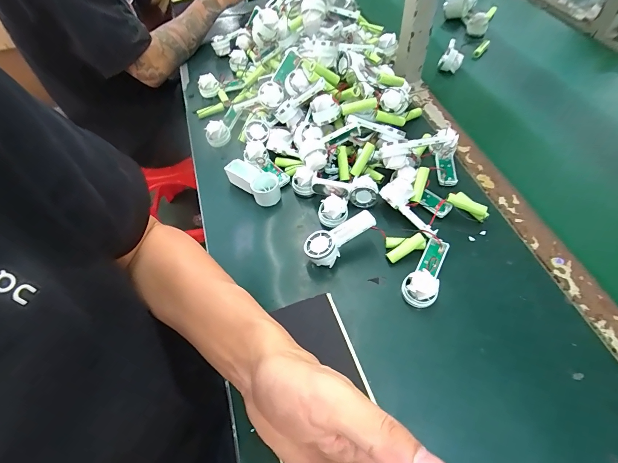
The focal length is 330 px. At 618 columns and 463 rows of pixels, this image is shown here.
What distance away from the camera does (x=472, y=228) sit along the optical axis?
0.44 m

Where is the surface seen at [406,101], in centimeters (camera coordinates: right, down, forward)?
(15.1, -20.1, 50.3)

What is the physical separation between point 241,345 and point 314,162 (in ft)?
1.02

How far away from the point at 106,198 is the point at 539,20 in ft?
3.09

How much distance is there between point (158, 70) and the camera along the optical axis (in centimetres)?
71.1

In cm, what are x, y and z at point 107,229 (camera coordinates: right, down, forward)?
(-17.4, -0.2, 28.1)

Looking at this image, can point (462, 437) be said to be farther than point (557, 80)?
No

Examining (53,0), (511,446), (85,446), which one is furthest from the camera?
(53,0)

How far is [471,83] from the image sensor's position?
66.7 centimetres

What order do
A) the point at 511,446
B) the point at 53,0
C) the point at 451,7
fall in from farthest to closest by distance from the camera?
1. the point at 451,7
2. the point at 53,0
3. the point at 511,446

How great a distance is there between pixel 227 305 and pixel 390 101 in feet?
1.34

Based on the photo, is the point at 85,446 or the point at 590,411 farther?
the point at 590,411

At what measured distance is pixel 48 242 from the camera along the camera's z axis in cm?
22.5

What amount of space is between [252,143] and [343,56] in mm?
201

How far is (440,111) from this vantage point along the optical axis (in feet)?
1.96

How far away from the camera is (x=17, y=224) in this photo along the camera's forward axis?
0.20 metres

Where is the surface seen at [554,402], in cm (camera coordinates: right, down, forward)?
(24.9, 17.4, 33.0)

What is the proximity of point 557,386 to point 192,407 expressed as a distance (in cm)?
38.4

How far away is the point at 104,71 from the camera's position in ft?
2.21

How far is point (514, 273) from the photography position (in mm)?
404

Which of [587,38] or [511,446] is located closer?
[511,446]

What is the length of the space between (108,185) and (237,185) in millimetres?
242

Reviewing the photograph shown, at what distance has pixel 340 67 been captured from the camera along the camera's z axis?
524 mm
